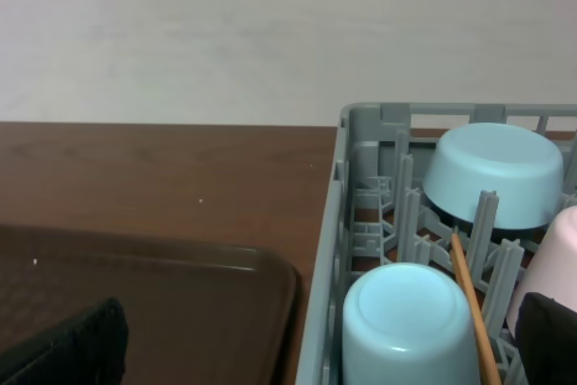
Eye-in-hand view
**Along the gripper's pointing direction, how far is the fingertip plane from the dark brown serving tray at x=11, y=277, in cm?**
That'd be 20.6 centimetres.

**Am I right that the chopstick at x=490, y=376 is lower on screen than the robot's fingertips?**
Yep.

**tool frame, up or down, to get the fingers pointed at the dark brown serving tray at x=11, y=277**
Move the gripper down.

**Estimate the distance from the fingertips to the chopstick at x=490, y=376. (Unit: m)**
The chopstick at x=490, y=376 is 0.188 metres away.

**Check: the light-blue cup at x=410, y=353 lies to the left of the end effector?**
Nope

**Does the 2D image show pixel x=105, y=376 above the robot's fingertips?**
Nope.

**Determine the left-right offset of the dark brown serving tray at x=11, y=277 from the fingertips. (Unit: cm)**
26.3 centimetres left, roughly.

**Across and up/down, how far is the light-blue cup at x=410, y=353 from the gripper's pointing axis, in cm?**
Move the gripper 3.8 centimetres right and 5.6 centimetres down.

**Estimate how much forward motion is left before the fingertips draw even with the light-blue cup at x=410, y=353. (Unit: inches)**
It's 1.7 inches.

